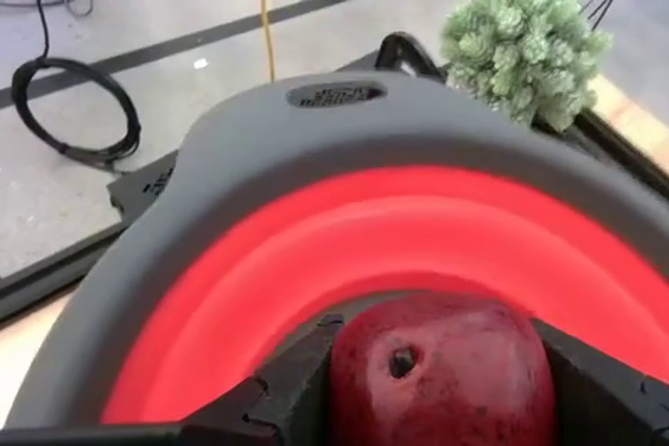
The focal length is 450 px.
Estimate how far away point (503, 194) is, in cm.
15.8
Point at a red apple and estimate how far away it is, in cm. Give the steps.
Position in the image: (441, 395)
Edges: (331, 397), (552, 397)
Size in pixels = 552 - 331 = 221 px
Physical size ≈ 3.9 cm
Distance = focal length × physical size / size in pixels = 450 × 3.9 / 221 = 7.9 cm
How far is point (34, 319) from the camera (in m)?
0.282
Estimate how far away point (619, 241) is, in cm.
15.6
